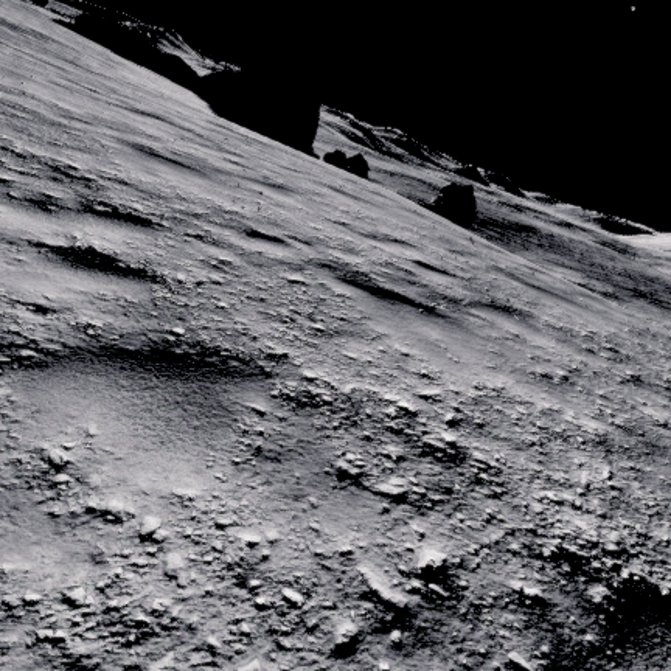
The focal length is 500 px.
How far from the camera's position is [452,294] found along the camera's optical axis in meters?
5.37

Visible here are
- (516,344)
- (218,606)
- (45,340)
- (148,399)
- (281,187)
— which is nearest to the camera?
(218,606)

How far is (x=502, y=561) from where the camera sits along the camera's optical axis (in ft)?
6.19

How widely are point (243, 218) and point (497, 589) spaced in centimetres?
440

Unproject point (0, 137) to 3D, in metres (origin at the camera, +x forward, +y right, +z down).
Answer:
(4.96, -3.20, -1.91)

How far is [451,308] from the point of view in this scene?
483cm

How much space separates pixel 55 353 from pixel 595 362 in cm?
462

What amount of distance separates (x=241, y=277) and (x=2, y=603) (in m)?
2.68

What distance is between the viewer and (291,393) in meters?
2.49

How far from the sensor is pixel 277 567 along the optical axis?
5.14ft

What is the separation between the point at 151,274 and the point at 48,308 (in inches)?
32.2

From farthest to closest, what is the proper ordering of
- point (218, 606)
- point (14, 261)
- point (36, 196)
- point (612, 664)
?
point (36, 196) → point (14, 261) → point (612, 664) → point (218, 606)

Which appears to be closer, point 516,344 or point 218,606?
point 218,606

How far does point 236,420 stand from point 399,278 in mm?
3369

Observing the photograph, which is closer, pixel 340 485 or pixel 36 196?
pixel 340 485

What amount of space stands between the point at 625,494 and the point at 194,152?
24.7 feet

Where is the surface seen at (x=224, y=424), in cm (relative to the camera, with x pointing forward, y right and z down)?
(211, -45, 37)

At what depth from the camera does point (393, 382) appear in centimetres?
295

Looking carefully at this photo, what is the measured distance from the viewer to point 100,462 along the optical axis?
5.67 feet

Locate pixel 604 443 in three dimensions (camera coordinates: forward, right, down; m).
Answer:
(3.15, 1.76, 0.70)

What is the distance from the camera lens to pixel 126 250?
3.44 m

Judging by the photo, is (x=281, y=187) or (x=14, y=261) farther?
(x=281, y=187)

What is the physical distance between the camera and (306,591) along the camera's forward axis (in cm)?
152
